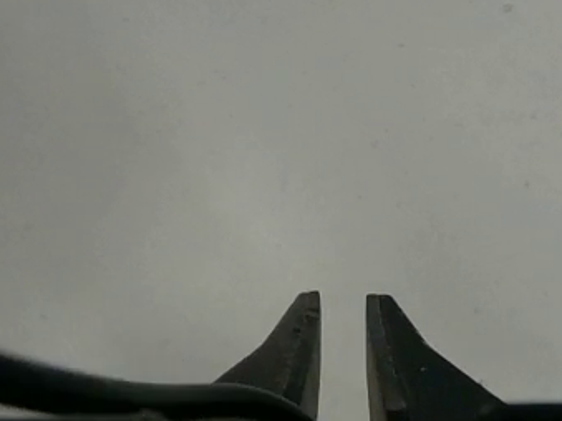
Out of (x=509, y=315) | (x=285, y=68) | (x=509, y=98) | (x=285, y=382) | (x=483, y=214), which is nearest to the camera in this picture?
(x=285, y=382)

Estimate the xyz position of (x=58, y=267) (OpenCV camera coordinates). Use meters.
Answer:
(-0.136, 0.035, 0.417)

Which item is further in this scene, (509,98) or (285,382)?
(509,98)

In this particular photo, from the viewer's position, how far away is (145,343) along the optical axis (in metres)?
0.390

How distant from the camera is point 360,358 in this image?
37.1 cm

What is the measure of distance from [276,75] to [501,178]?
0.555ft

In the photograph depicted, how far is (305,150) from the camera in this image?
1.410 ft

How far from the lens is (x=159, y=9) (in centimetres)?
49.1

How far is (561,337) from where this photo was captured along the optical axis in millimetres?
361

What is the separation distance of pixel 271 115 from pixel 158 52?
99 millimetres

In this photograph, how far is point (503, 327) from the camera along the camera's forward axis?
36.7 cm

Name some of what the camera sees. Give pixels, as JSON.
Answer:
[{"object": "cable", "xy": [60, 385]}]

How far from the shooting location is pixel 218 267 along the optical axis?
404 mm

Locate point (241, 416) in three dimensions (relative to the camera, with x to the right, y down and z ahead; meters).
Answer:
(-0.005, 0.026, 0.082)

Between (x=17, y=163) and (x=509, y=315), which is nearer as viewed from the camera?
(x=509, y=315)

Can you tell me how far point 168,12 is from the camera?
1.604 ft

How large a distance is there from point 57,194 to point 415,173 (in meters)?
0.232

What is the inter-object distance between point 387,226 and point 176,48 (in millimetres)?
201
